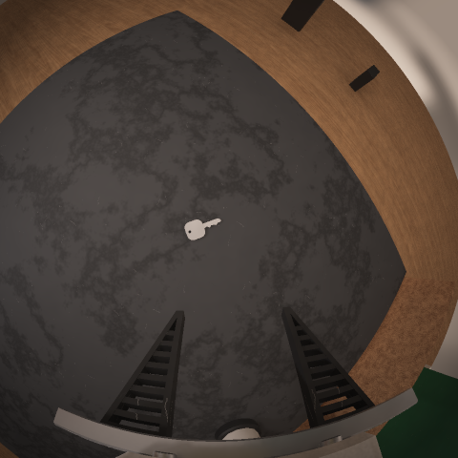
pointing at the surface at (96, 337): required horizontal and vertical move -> That's 0.183 meters to the left and 0.176 meters down.
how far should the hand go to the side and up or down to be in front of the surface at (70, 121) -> It needs 0.239 meters to the left and 0.112 meters up.
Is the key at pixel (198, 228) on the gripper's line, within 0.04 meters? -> no
